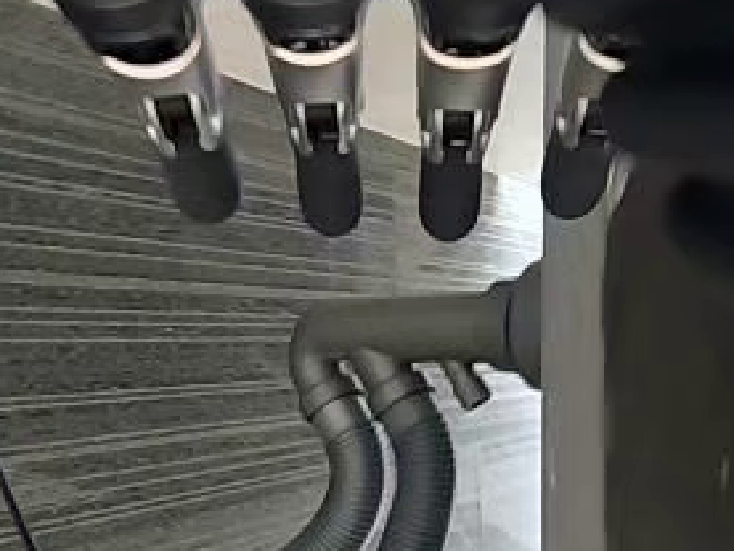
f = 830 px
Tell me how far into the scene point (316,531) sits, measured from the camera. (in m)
0.521 m
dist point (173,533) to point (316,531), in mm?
348 mm
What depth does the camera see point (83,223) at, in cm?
77.5 cm
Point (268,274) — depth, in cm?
93.3 cm
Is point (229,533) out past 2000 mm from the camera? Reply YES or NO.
NO
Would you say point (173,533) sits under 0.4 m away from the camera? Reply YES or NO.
NO
